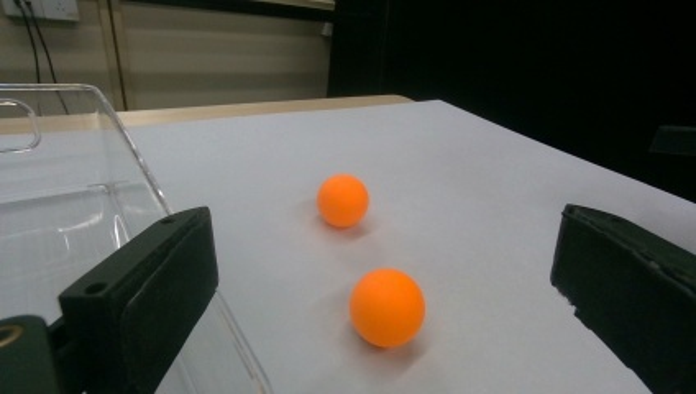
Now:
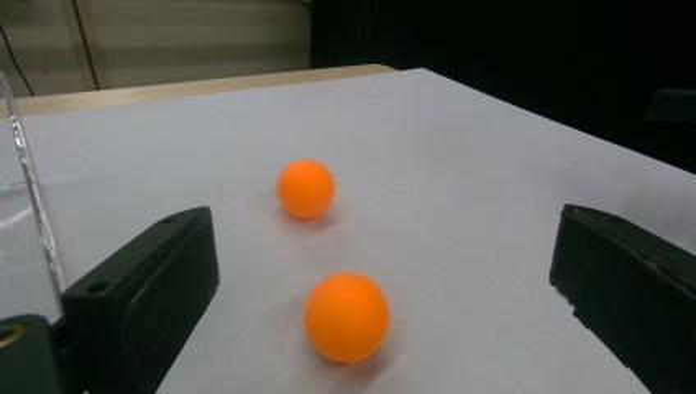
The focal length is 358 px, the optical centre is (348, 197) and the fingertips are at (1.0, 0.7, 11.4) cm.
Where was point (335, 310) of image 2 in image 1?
[380, 298]
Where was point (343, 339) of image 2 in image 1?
[387, 323]
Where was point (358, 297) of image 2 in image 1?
[399, 290]
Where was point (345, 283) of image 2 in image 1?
[387, 277]
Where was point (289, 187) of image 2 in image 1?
[329, 198]
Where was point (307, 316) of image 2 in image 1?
[353, 305]
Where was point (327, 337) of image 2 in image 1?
[371, 324]
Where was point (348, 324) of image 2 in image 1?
[392, 310]
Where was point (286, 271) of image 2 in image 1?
[327, 271]
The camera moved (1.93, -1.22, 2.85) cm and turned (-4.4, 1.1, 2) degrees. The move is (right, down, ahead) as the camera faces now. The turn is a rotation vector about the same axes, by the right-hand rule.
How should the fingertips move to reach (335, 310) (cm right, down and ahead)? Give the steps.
Same point in image 1: (380, 298)
Lens distortion: small
With the camera's turn undone = (380, 298) rotated by (4.4, -1.1, -2) degrees = (376, 268)
Disparity in y = 268 - 310 = -42 px
Pixels from centre = 268 - 197 = 71 px
Depth = (focal length * move down - pixels from centre * move ahead) / disparity = (358 * (-1.22) - 71 * 2.85) / (-42) = (-436.76 - 202.35) / (-42) = -639.11 / (-42) = 15.2 cm
Right of the camera = (x - centre x) * depth / focal length = (335 - 348) * 15.2 / 358 = -0.6 cm
Down from the camera = (y - centre y) * depth / focal length = (310 - 197) * 15.2 / 358 = 4.8 cm
From the fingertips = (right, down, depth) - fingertips = (-0.6, 4.8, 15.2) - (1.0, 0.7, 11.4) = (-1.6, 4.1, 3.8) cm
Is that point where the fingertips would close? no
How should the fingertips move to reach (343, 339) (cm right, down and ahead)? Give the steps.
Same point in image 1: (387, 323)
Lens distortion: small
With the camera's turn undone = (387, 323) rotated by (4.4, -1.1, -2) degrees = (383, 291)
Disparity in y = 291 - 339 = -48 px
Pixels from centre = 291 - 197 = 94 px
Depth = (focal length * move down - pixels from centre * move ahead) / disparity = (358 * (-1.22) - 94 * 2.85) / (-48) = (-436.76 - 267.9) / (-48) = -704.66 / (-48) = 14.7 cm
Right of the camera = (x - centre x) * depth / focal length = (343 - 348) * 14.7 / 358 = -0.2 cm
Down from the camera = (y - centre y) * depth / focal length = (339 - 197) * 14.7 / 358 = 5.8 cm
From the fingertips = (right, down, depth) - fingertips = (-0.2, 5.8, 14.7) - (1.0, 0.7, 11.4) = (-1.2, 5.1, 3.3) cm
Is that point where the fingertips would close? no
